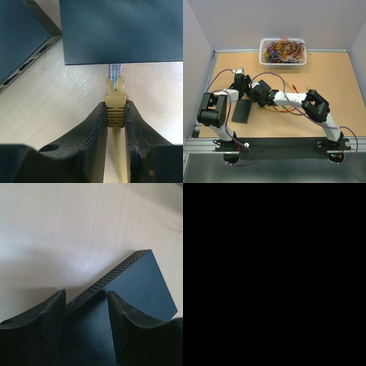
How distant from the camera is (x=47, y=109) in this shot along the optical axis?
162 mm

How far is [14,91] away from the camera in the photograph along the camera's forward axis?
162mm

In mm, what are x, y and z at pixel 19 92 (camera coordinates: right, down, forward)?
(-49, 0, 161)

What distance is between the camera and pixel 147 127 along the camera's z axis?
0.318 ft

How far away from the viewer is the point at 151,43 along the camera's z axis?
0.116 m

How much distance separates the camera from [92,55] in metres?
0.119

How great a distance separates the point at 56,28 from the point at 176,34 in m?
0.073

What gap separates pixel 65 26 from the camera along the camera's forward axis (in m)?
0.118

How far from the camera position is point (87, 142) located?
8.4 cm

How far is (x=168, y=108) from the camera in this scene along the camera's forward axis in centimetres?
14.9

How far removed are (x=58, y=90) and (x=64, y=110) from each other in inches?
0.59

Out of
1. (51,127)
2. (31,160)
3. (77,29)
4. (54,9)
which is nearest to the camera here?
(31,160)

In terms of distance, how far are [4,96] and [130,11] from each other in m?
0.105

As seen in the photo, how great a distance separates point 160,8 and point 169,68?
0.045m

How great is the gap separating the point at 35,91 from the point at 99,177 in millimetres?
82

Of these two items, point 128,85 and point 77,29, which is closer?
point 77,29

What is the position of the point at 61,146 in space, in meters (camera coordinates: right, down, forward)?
(-0.010, 0.019, 0.080)

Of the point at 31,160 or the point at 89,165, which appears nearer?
the point at 31,160

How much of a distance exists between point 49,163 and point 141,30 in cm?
9.1

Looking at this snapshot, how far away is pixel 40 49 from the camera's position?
0.135 metres

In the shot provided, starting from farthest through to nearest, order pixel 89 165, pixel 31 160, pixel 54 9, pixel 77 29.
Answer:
pixel 54 9
pixel 77 29
pixel 89 165
pixel 31 160

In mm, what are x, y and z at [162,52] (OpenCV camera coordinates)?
(39, -22, 117)

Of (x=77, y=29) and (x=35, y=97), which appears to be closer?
(x=77, y=29)
